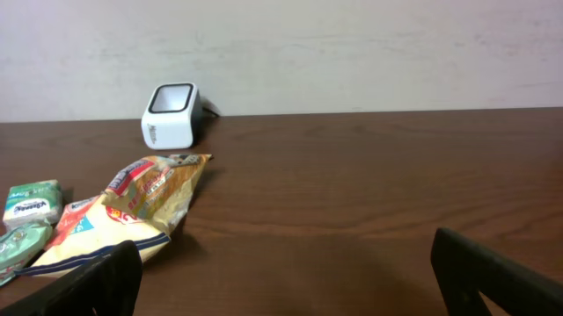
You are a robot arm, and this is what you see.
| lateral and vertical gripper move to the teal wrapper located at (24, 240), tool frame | Left: 25.8 cm; down: 12.5 cm. |
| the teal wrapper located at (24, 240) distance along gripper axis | 15.1 cm. |
